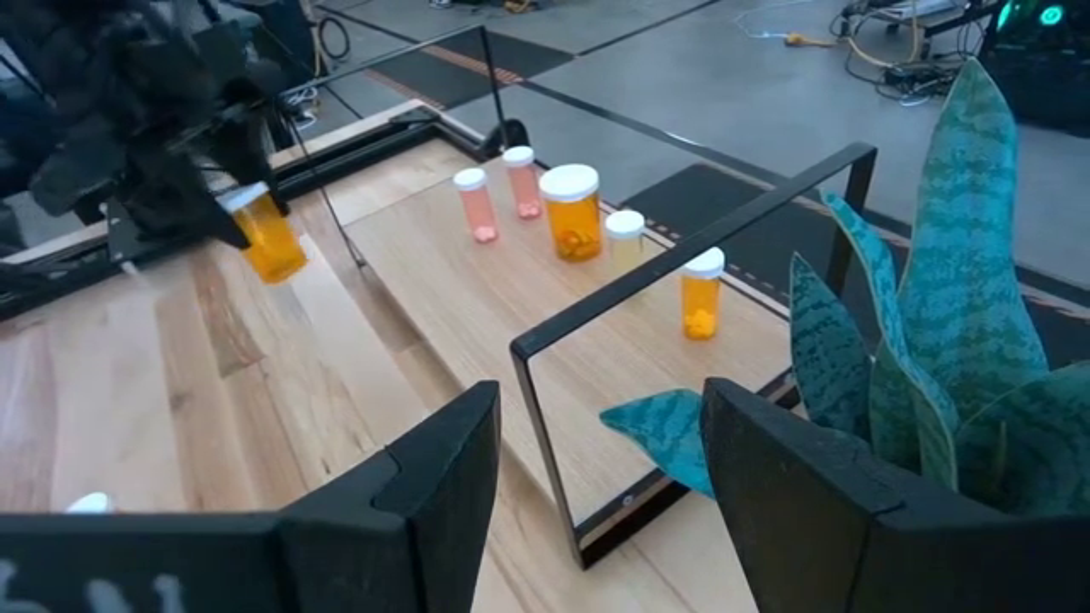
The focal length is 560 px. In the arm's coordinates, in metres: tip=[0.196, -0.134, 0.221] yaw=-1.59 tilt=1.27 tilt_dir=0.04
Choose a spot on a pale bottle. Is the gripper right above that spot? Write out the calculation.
Pale bottle: pixel (625, 234)
Going straight down, the gripper lands: below the picture
Offset right in the picture ~ 0.020 m
Offset up in the picture ~ 0.257 m
Picture right, in the arm's axes = (cos(yaw), sin(yaw)) = (cos(-1.59), sin(-1.59)) = (-0.019, -1.000)
Picture up, in the arm's axes = (-sin(yaw), cos(yaw)) = (1.000, -0.019)
Move = offset right * picture right + offset up * picture up = 0.020 * (-0.019, -1.000) + 0.257 * (1.000, -0.019) = (0.257, -0.025) m
New position = tip + move = (0.196, -0.134) + (0.257, -0.025) = (0.453, -0.159) m
Distance to move = sqrt(0.257**2 + (-0.025)**2) = 0.258 m
Lined up (within 0.02 m)? 0.258 >= 0.02, so no
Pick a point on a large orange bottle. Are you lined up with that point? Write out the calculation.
Large orange bottle: pixel (571, 211)
Going straight down, the gripper lands: below the picture
Offset right in the picture ~ -0.017 m
Offset up in the picture ~ 0.298 m
Picture right, in the arm's axes = (cos(yaw), sin(yaw)) = (cos(-1.59), sin(-1.59)) = (-0.019, -1.000)
Picture up, in the arm's axes = (-sin(yaw), cos(yaw)) = (1.000, -0.019)
Move = offset right * picture right + offset up * picture up = -0.017 * (-0.019, -1.000) + 0.298 * (1.000, -0.019) = (0.298, 0.011) m
New position = tip + move = (0.196, -0.134) + (0.298, 0.011) = (0.494, -0.123) m
Distance to move = sqrt(0.298**2 + 0.011**2) = 0.298 m
Lined up (within 0.02 m)? 0.298 >= 0.02, so no
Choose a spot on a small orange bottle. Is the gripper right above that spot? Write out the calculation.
Small orange bottle: pixel (699, 292)
Going straight down, the gripper lands: below the picture
Offset right in the picture ~ 0.060 m
Offset up in the picture ~ 0.207 m
Picture right, in the arm's axes = (cos(yaw), sin(yaw)) = (cos(-1.59), sin(-1.59)) = (-0.019, -1.000)
Picture up, in the arm's axes = (-sin(yaw), cos(yaw)) = (1.000, -0.019)
Move = offset right * picture right + offset up * picture up = 0.060 * (-0.019, -1.000) + 0.207 * (1.000, -0.019) = (0.206, -0.064) m
New position = tip + move = (0.196, -0.134) + (0.206, -0.064) = (0.402, -0.198) m
Distance to move = sqrt(0.206**2 + (-0.064)**2) = 0.216 m
Lined up (within 0.02 m)? 0.216 >= 0.02, so no
